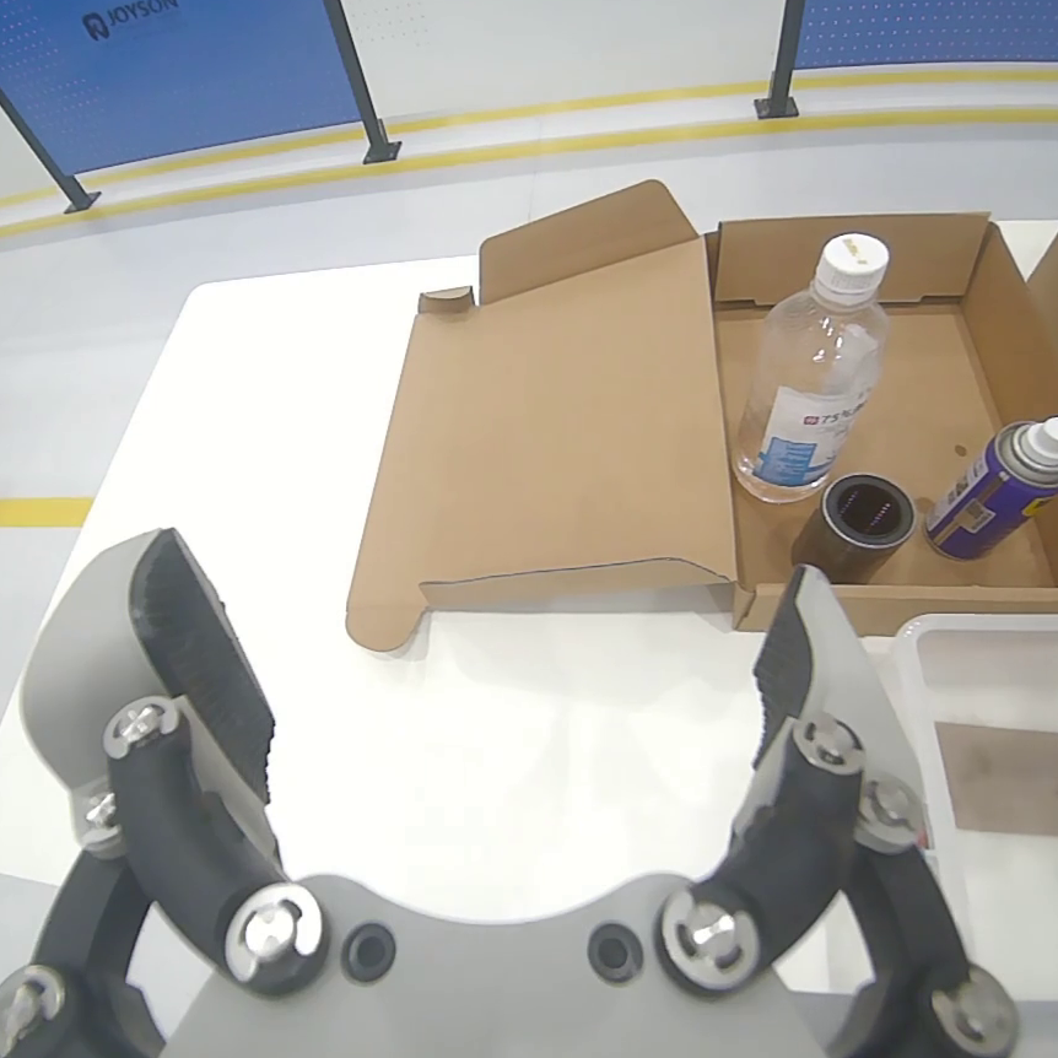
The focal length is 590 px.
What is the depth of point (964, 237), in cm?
43.2
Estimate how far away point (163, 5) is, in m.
1.925
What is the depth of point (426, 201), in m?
2.075
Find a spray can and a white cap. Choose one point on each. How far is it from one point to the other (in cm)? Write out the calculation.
Spray can: pixel (1035, 459), depth ≈ 29.4 cm
White cap: pixel (854, 262), depth ≈ 27.1 cm
Offset across the image ≈ 14.4 cm
Depth offset = 29.4 - 27.1 = 2.3 cm
Straight-line distance = √(offset across the image² + depth offset²) = √(14.4² + 2.3²) = 14.6 cm
